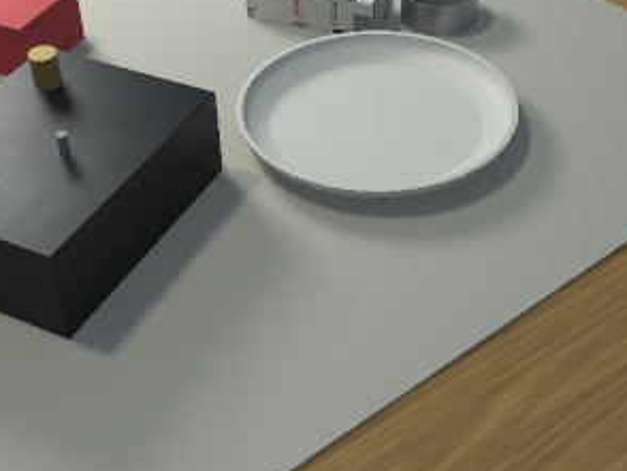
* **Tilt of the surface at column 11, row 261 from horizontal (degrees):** 90
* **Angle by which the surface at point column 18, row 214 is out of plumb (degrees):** 90
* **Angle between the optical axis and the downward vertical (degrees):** 49
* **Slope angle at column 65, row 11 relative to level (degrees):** 89
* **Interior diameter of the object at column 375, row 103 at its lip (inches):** 5
